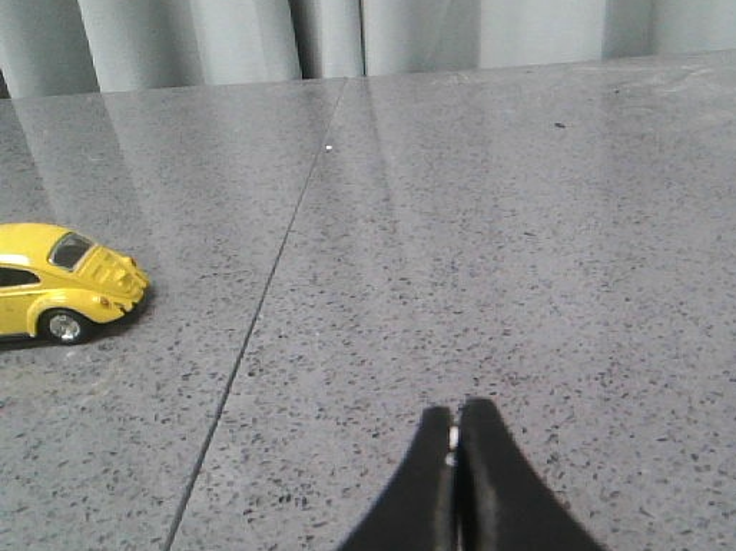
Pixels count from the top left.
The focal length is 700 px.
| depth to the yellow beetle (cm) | 28 |
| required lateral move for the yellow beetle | left |
